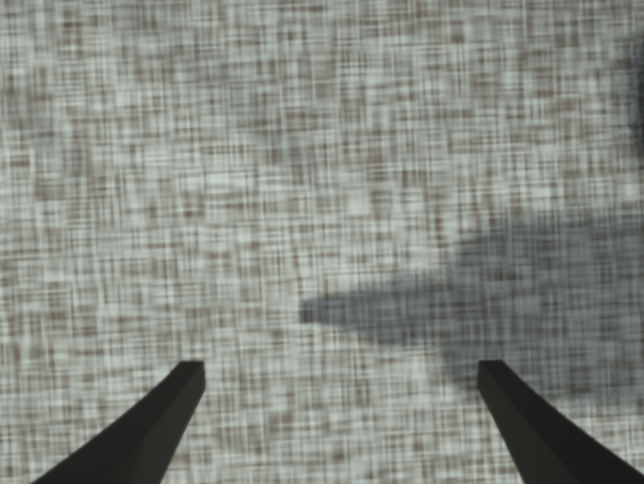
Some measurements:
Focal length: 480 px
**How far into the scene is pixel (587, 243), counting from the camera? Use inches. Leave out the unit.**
6.7

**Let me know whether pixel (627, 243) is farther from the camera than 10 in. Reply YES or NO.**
NO

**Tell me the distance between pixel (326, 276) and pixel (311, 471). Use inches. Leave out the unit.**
2.8

